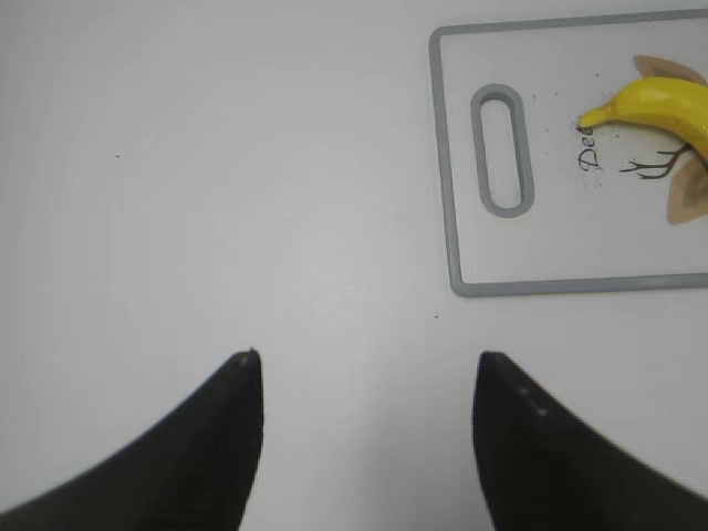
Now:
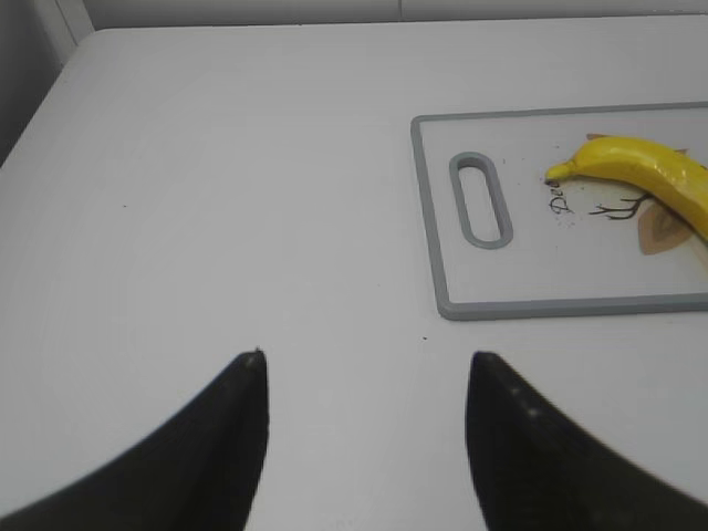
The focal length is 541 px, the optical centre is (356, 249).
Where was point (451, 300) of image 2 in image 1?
[464, 280]
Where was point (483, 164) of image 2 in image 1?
[510, 99]
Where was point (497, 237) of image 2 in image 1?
[516, 201]
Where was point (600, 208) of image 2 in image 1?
[632, 164]
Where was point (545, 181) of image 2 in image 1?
[578, 127]
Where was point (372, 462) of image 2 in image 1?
[383, 442]
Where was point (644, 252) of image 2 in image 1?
[670, 221]
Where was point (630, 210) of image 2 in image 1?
[664, 167]
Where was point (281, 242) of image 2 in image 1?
[290, 204]
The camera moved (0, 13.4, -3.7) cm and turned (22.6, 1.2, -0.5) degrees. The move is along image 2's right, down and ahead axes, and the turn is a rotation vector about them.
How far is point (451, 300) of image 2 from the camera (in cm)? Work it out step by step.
Same point in image 1: (464, 280)
Lens distortion: small
Without the rotation = (464, 280) rotated by (-22.6, -1.2, 0.5) degrees = (462, 512)
Parallax in y = 512 - 300 = 212 px
Pixels from centre = 512 - 249 = 263 px
Depth = (focal length · move down - pixels from centre · move ahead) / parallax = (541 · 13.4 - 263 · (-3.7)) / 212 = (7249.4 - (-973.1)) / 212 = 8222.5 / 212 = 38.8 cm
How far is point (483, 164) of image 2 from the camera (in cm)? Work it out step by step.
Same point in image 1: (510, 99)
Lens distortion: small
Without the rotation = (510, 99) rotated by (-22.6, -1.2, 0.5) degrees = (494, 318)
Parallax in y = 318 - 164 = 154 px
Pixels from centre = 318 - 249 = 69 px
Depth = (focal length · move down - pixels from centre · move ahead) / parallax = (541 · 13.4 - 69 · (-3.7)) / 154 = (7249.4 - (-255.3)) / 154 = 7504.7 / 154 = 48.7 cm
